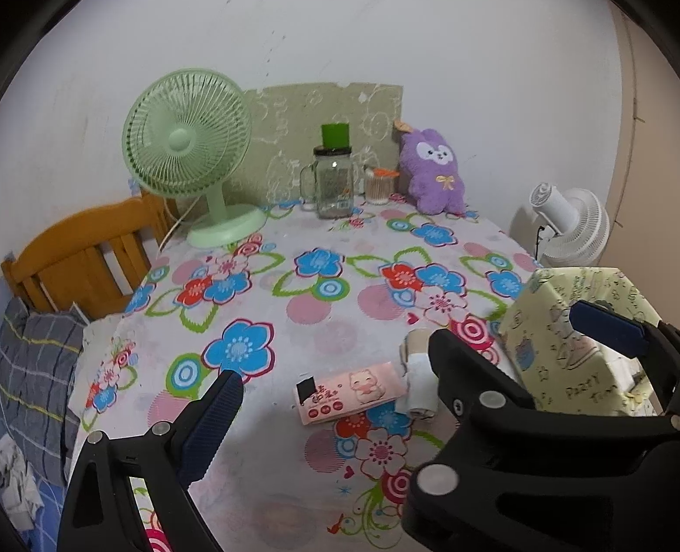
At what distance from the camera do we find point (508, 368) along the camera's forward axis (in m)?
0.23

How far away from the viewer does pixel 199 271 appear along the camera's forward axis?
393 mm

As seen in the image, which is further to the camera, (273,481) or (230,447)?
(230,447)

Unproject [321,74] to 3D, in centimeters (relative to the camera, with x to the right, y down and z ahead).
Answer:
(-4.2, -44.3, 46.4)

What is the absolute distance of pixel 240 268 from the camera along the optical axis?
0.39m

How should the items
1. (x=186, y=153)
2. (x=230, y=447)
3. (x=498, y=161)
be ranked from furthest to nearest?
(x=498, y=161), (x=186, y=153), (x=230, y=447)

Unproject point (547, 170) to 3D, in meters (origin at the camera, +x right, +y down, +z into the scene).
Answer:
(0.701, -0.383, 0.663)

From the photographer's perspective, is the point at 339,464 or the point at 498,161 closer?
the point at 339,464

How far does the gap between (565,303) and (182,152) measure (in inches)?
18.98

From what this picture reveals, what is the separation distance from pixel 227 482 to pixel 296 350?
148mm

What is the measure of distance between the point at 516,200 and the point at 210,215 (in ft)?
2.87

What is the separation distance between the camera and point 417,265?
1.249 ft

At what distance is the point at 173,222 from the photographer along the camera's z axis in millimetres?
553

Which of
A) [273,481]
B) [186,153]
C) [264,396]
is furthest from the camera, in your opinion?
[186,153]

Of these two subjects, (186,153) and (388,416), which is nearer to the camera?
(388,416)

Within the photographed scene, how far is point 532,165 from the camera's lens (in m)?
0.65

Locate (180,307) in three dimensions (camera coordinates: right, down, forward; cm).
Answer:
(-22.2, 3.9, 32.2)

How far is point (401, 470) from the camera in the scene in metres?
0.16

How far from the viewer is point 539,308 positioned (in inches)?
7.39

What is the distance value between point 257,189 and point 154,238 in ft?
1.01

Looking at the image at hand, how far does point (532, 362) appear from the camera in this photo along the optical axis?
0.19 m

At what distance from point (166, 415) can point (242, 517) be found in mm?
125

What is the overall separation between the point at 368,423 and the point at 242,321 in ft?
0.61
